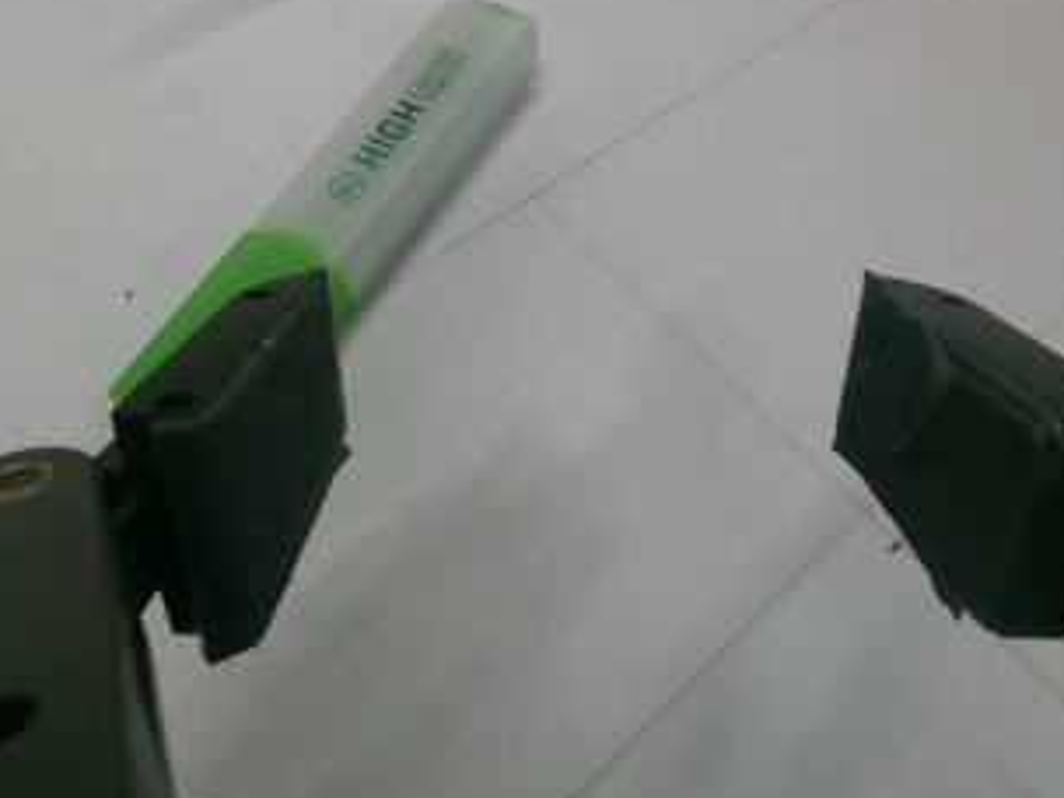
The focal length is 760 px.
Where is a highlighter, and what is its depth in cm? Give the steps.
Pixel: (379, 169)
Opposite edges: (291, 183), (389, 268)
Size in the image = √((389 - 291)² + (268 - 183)²) = 130 px
Real size ≈ 2.5 cm
Distance from the camera = focal length × real size / size in the image = 760 × 2.5 / 130 = 14.6 cm
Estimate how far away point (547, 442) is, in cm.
13.9
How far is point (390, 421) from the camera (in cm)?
14.0
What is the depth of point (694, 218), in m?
0.163
